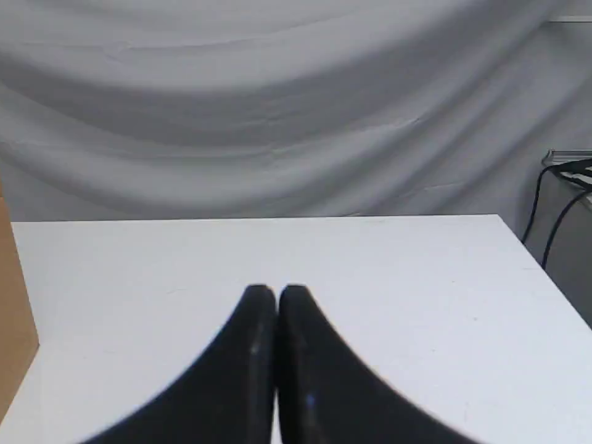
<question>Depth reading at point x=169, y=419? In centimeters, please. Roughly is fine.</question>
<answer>About 7 cm from the camera.</answer>
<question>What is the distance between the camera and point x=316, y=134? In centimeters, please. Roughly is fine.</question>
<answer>Roughly 125 cm from the viewpoint.</answer>
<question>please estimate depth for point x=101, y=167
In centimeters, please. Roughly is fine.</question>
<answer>Around 131 cm.</answer>
